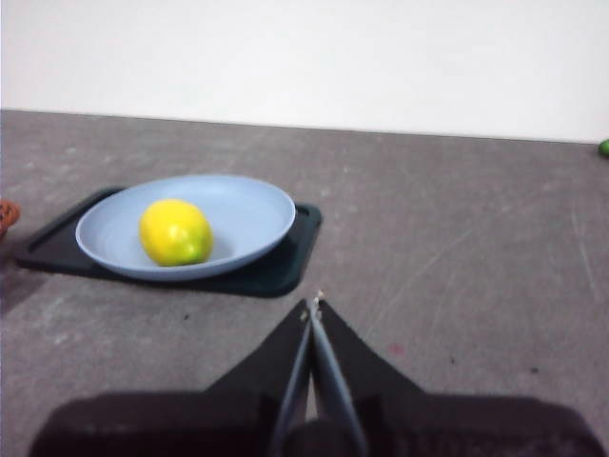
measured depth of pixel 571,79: 682 mm.
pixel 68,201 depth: 512 mm.
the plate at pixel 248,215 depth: 455 mm.
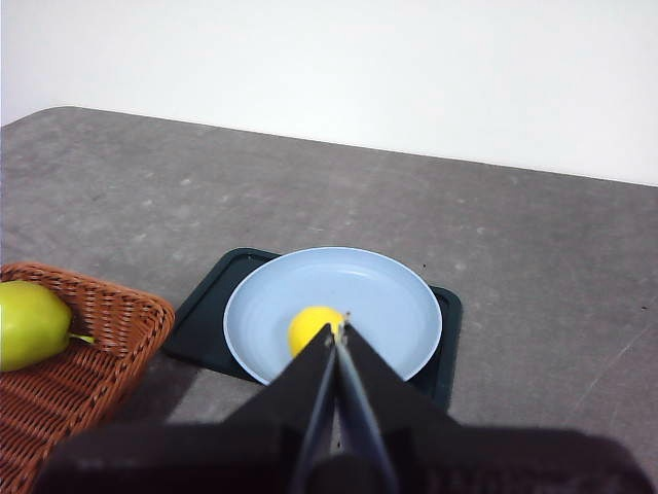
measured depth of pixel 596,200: 658 mm.
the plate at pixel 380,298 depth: 472 mm.
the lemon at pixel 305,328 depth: 379 mm.
